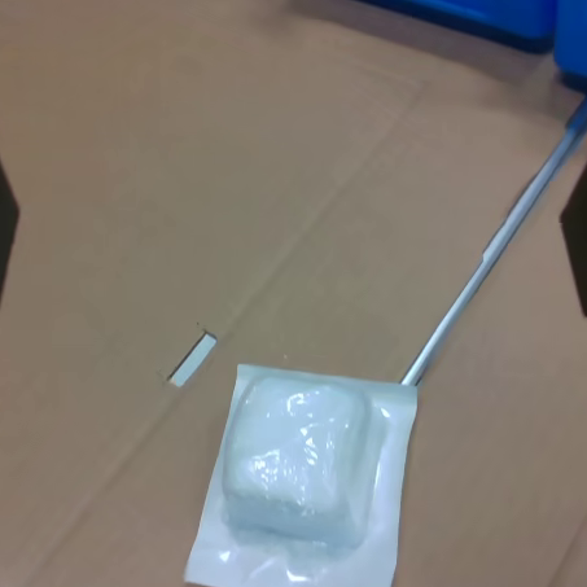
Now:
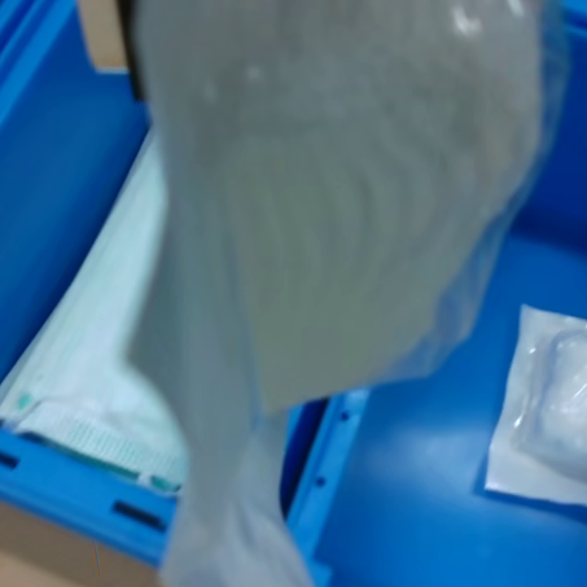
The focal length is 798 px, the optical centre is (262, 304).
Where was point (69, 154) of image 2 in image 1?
out of view
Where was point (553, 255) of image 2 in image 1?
out of view
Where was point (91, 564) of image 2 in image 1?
out of view
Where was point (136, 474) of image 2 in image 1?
out of view
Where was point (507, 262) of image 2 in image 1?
out of view
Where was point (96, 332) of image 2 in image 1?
out of view
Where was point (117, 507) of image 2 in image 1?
out of view
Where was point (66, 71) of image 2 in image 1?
out of view
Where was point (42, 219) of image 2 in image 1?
out of view
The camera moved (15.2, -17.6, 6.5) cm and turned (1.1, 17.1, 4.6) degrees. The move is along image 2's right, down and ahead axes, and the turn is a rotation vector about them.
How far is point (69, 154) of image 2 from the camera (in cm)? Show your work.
In image 1: out of view, so can't triangulate
Depth ≈ 34.3 cm
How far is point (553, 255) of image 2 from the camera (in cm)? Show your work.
In image 1: out of view, so can't triangulate
Depth ≈ 38.1 cm
